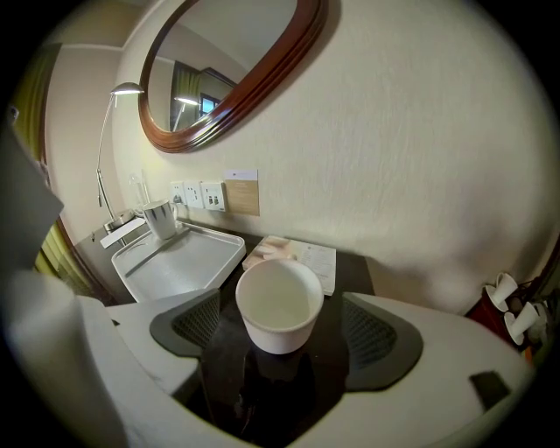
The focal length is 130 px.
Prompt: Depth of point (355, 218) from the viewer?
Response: 0.275 meters

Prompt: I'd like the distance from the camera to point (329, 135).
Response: 0.220 meters

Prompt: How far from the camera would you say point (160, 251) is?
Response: 0.257 meters

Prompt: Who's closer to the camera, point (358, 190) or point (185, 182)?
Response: point (358, 190)

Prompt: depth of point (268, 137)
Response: 0.256 meters

